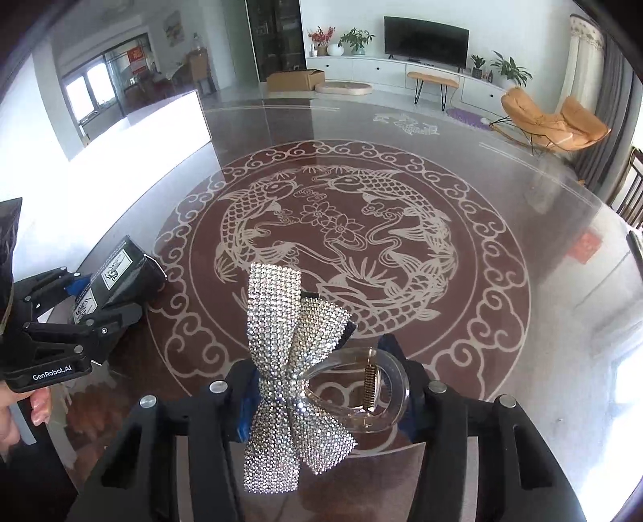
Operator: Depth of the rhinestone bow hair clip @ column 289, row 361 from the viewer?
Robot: ~9.7 centimetres
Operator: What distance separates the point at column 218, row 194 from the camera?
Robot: ~24.2 centimetres
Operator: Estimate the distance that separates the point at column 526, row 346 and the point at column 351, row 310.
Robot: ~13.3 centimetres
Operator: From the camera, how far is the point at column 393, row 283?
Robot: ~16.6 centimetres
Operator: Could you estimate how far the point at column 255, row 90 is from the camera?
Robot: ~245.9 centimetres
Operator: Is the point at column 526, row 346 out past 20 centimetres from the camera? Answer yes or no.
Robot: No
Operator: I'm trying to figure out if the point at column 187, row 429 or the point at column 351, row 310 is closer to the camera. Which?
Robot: The point at column 187, row 429
